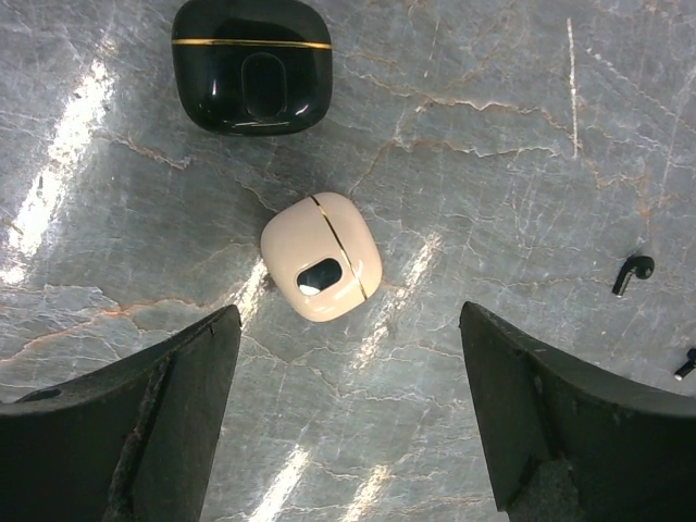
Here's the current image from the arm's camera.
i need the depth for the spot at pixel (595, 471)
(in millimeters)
about 68 mm

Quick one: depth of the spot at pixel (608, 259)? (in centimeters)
about 27.2 cm

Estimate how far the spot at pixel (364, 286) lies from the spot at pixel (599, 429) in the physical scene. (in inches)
about 4.8 in

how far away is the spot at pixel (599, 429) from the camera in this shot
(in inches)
about 2.6 in

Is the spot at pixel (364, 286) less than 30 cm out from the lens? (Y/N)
Y

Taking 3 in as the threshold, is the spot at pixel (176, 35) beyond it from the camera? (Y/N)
Y

